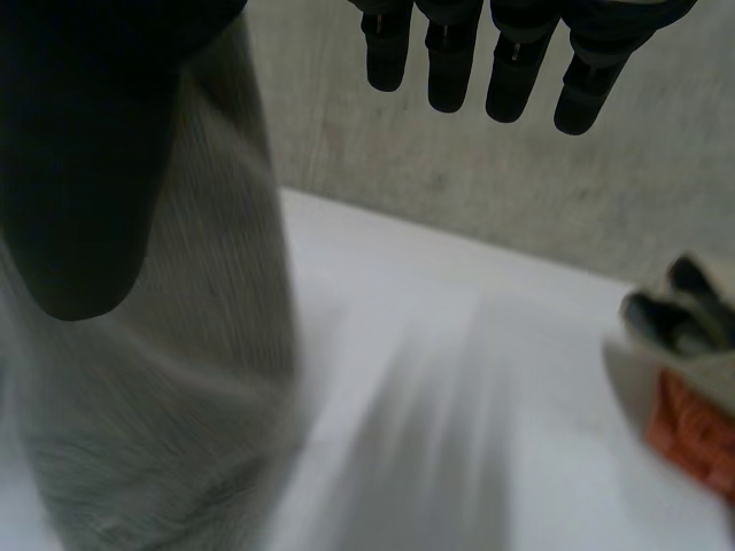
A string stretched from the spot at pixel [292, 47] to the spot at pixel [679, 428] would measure 674 millimetres.
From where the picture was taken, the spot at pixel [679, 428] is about 293 millimetres away.
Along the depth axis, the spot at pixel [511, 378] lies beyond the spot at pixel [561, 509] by 110 millimetres.
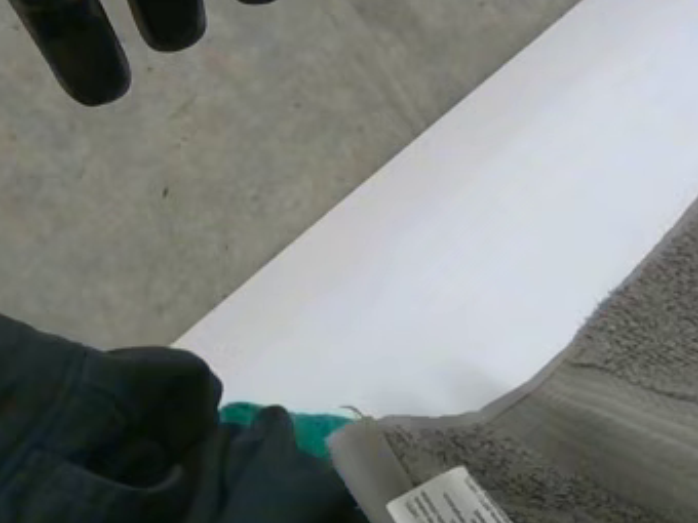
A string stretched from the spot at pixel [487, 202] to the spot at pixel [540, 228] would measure 77 millimetres.
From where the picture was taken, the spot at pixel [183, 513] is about 252 millimetres away.
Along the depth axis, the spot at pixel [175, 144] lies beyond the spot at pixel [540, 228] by 246 millimetres.
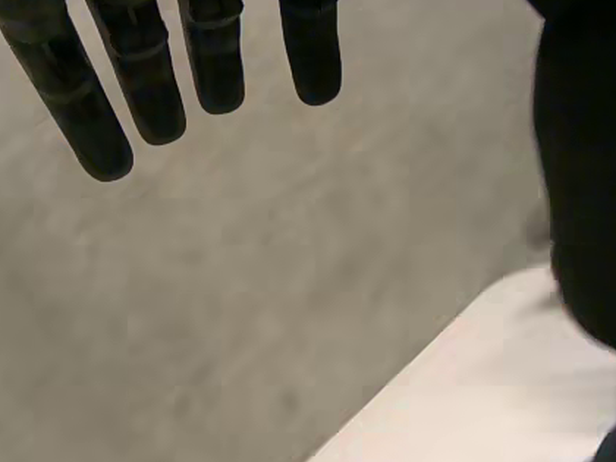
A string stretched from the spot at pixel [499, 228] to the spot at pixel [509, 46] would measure 408 millimetres.
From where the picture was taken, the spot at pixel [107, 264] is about 652 millimetres away.
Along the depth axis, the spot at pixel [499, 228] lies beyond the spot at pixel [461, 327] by 185 millimetres.
